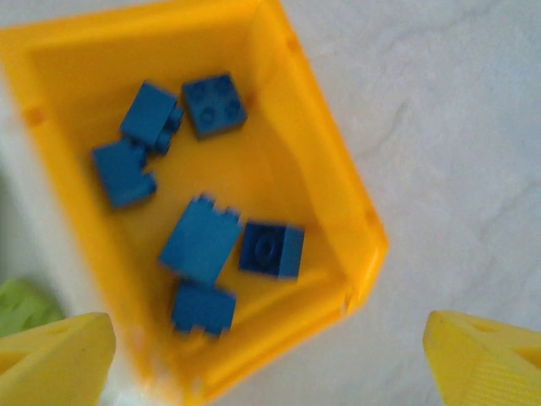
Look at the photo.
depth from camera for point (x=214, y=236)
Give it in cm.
17.7
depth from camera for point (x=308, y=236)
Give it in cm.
21.4
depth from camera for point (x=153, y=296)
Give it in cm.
18.6
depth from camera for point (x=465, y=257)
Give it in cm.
26.7
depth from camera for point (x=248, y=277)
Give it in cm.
21.1
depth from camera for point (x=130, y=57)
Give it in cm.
15.1
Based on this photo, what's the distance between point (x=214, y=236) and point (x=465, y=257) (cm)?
21.1
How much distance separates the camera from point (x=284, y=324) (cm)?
17.2
